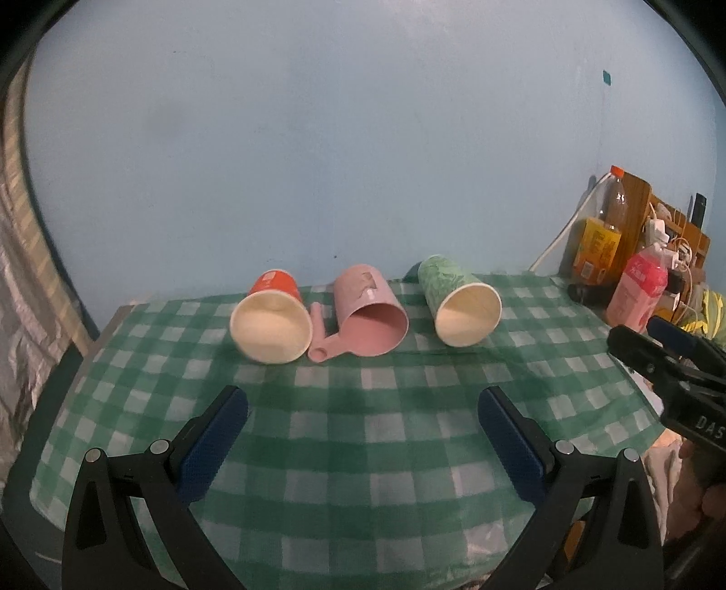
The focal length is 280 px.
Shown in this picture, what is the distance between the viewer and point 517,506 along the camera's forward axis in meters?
0.156

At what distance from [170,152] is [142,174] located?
61 millimetres

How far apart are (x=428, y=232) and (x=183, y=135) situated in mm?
396

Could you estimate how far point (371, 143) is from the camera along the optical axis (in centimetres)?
32.9

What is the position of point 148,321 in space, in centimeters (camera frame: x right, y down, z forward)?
(-34.4, 2.6, 35.7)

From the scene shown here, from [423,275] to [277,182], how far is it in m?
0.246

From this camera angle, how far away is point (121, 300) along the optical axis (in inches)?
15.15

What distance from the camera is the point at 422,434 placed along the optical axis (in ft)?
0.752

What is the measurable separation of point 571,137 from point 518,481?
1.847 feet

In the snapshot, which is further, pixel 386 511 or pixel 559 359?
pixel 559 359

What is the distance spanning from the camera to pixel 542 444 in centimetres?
6.3

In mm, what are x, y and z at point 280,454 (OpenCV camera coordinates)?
(-69, 128, 208)

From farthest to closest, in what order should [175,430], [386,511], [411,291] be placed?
[411,291] > [175,430] > [386,511]

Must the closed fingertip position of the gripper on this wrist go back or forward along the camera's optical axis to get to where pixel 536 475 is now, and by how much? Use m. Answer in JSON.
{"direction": "back", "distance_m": 0.075}

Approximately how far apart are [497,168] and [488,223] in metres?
0.095

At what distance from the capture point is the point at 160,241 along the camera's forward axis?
1.145 feet

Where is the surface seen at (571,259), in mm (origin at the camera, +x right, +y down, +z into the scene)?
(459, -100, 473)

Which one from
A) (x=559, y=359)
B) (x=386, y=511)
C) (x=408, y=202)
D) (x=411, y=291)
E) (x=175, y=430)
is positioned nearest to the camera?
(x=386, y=511)

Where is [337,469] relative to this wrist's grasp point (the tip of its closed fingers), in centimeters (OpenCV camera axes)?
(-1.8, 10.0, 6.9)

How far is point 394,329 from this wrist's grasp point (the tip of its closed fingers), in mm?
188

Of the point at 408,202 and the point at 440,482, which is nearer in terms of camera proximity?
the point at 440,482

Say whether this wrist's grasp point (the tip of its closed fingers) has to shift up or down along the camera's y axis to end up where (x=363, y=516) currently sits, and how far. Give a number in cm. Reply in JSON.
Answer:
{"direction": "down", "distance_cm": 12.3}

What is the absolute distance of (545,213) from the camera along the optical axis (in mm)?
413

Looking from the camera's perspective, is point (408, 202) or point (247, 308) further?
point (408, 202)

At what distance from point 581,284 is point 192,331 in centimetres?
66.6

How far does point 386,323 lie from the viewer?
0.319 metres

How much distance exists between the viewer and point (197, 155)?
0.972 feet
